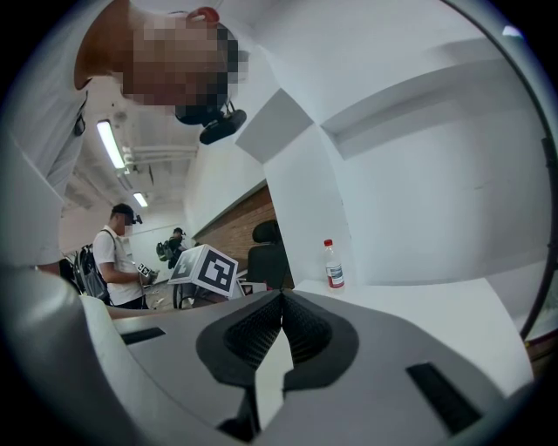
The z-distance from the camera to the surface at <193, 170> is two thousand two hundred fifty-three millimetres.
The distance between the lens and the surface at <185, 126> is one thousand five hundred seventy-one millimetres.
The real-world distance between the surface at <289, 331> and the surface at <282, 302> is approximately twenty-five millimetres.
